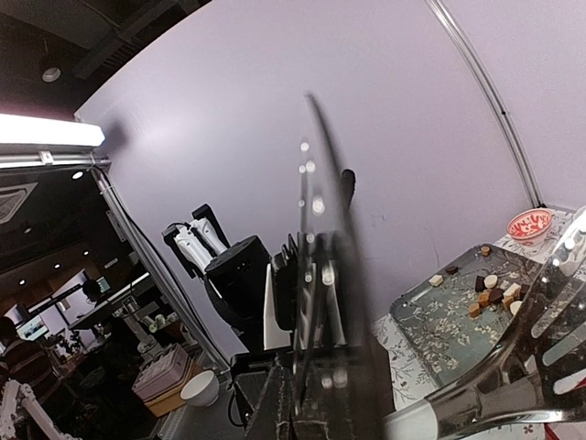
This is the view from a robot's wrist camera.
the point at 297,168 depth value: 747 mm
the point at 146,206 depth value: 783 mm
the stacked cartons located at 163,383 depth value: 815 mm
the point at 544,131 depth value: 561 mm
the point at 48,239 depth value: 3339 mm
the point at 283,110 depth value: 726 mm
